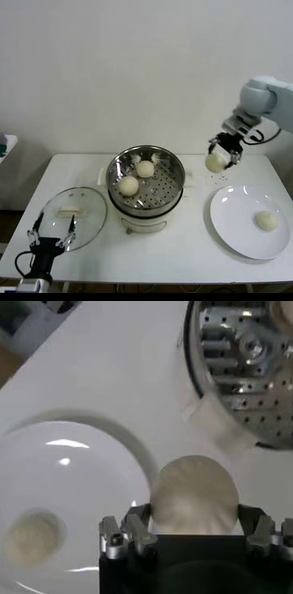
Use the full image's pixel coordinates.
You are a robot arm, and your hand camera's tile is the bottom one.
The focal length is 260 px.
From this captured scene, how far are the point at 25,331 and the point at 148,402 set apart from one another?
743 millimetres

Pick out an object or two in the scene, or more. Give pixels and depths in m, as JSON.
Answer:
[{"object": "held baozi", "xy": [194, 496], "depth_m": 0.218}]

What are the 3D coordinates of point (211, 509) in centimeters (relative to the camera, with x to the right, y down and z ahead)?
(5.4, 5.1, 21.2)

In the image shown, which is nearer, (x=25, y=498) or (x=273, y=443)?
(x=273, y=443)

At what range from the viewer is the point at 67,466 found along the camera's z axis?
0.494 metres

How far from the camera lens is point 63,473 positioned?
0.495 metres

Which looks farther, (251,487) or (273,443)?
(251,487)

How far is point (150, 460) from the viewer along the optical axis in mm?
502

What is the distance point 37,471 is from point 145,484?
19.4 cm

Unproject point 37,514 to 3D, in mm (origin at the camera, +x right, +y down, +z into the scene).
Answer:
(-196, 122, 501)

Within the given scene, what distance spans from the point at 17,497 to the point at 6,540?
0.076 meters

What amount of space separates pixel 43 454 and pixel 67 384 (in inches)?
5.26

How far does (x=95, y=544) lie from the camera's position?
1.663ft

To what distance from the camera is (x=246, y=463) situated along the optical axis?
50.5cm

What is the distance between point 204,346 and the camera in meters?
0.348

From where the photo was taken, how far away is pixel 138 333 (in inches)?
19.19

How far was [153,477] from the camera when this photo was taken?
1.651 ft
